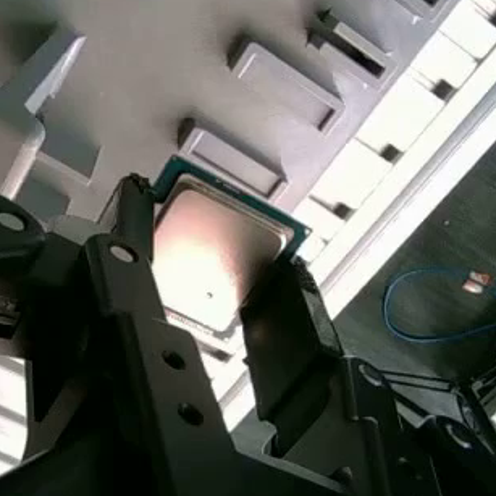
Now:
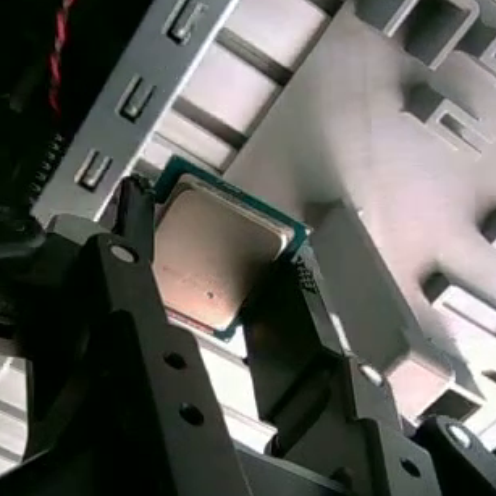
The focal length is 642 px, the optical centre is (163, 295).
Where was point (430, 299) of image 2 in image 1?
[179, 148]
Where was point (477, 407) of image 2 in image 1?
hidden
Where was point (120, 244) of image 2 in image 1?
on the gripper
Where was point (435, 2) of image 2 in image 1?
out of view
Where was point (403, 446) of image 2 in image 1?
on the gripper
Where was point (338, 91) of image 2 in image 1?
out of view
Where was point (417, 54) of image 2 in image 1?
out of view
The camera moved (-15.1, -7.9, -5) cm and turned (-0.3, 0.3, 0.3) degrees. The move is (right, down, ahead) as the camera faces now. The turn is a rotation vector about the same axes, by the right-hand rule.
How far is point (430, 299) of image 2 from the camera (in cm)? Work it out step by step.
Match in image 1: (179, 148)
Lens distortion: small
With the camera's turn undone = (179, 148) rotated by (0.3, -0.3, -0.3) degrees = (175, 144)
Shift in x = 175 - 430 = -255 px
Pixels from centre = 175 - 163 = 12 px
Depth = (focal length × move right - pixels from centre × move ahead) / shift = (642 × (-15.1) - 12 × (-5)) / (-255) = (-9694.2 - (-60)) / (-255) = -9634.2 / (-255) = 37.8 cm
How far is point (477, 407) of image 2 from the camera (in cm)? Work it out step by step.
Match in image 1: hidden, so can't triangulate
Depth by eye ≈ 38.2 cm
